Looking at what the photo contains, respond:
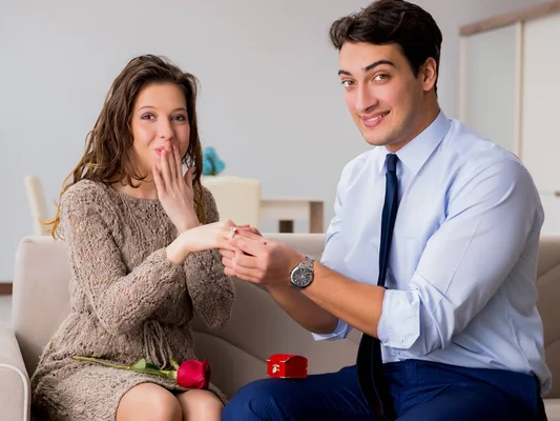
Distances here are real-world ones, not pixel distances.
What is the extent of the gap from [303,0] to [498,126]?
195 cm

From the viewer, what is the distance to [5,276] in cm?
702

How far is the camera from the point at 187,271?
1.97m

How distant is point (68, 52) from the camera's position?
7.18m

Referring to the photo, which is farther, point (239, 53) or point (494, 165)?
point (239, 53)

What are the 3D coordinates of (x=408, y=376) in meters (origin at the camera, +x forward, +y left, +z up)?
(1.73, -0.24, -0.32)

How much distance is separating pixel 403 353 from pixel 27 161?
5824 millimetres

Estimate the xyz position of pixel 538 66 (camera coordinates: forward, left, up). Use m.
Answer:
(6.71, -1.91, 1.06)

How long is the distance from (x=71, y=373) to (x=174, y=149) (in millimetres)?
539

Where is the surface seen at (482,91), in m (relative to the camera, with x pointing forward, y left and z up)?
(7.60, -1.70, 1.00)

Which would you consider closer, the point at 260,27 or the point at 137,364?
the point at 137,364

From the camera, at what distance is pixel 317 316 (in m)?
1.89

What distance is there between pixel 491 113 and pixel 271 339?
18.7 feet

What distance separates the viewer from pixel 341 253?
6.38 feet

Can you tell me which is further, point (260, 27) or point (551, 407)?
point (260, 27)

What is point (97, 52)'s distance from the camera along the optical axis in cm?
723

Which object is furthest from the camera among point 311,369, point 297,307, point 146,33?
point 146,33

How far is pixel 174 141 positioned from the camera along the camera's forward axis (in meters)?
2.05

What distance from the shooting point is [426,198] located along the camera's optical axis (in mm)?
1766

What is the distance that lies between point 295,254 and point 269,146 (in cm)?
595

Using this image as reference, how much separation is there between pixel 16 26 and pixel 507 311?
616 centimetres

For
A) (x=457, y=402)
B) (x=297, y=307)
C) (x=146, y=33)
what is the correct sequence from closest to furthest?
(x=457, y=402), (x=297, y=307), (x=146, y=33)

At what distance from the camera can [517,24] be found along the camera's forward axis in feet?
22.7
